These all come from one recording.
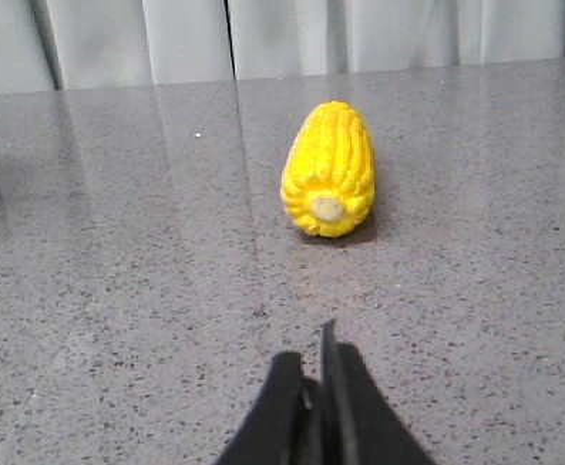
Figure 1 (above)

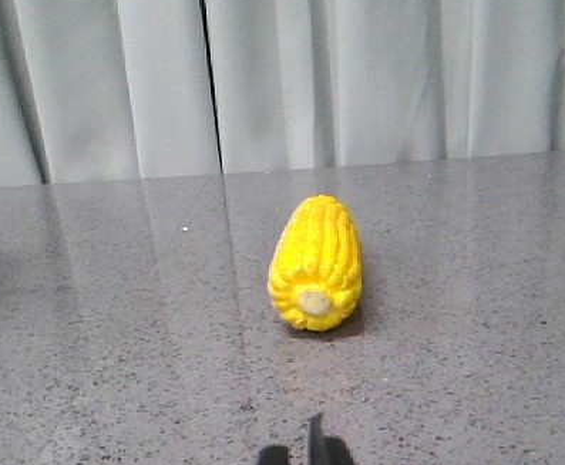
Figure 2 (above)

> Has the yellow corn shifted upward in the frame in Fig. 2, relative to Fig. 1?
no
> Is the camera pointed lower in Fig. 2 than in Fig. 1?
no
